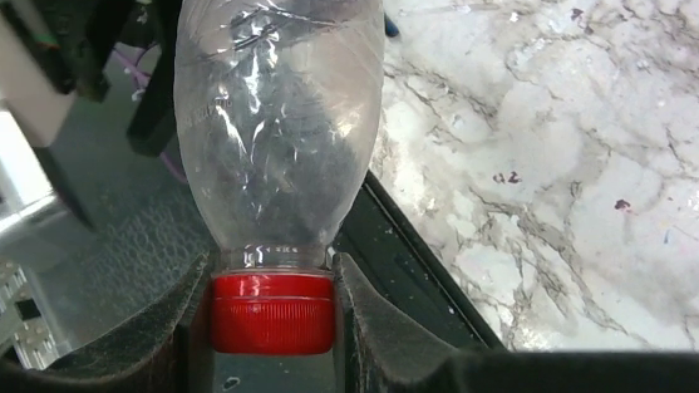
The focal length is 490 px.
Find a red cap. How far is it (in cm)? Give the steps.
Location: (265, 314)
Endpoints: (272, 274), (272, 354)
Apparent size = 354 - 274 = 80 px
True size ~ 1.9 cm
Distance from the camera = focal length * true size / apparent size = 490 * 1.9 / 80 = 11.6 cm
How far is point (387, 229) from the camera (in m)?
0.459
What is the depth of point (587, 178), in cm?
38.0
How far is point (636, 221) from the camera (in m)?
0.365
